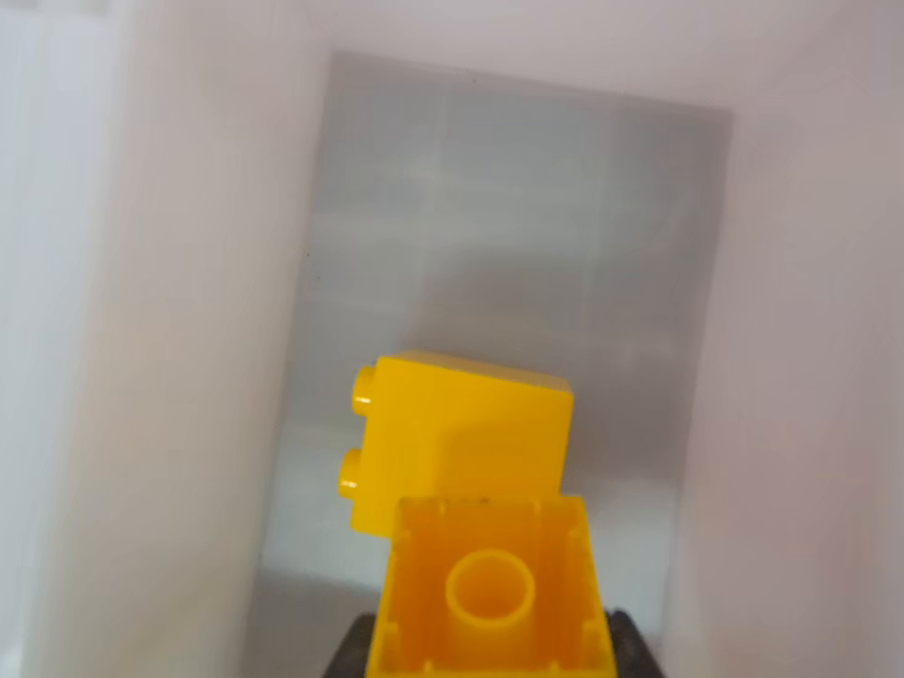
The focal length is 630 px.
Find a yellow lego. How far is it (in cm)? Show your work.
Pixel: (465, 426)
Edge pixels: (364, 438), (562, 468)
Size in the image = sqrt((562 - 364)^2 + (468 - 438)^2) = 200 px
True size: about 3.8 cm
Depth = focal length * true size / size in the image = 630 * 3.8 / 200 = 12.0 cm
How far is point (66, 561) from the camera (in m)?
0.079
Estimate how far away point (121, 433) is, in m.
0.086
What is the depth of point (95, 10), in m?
0.077
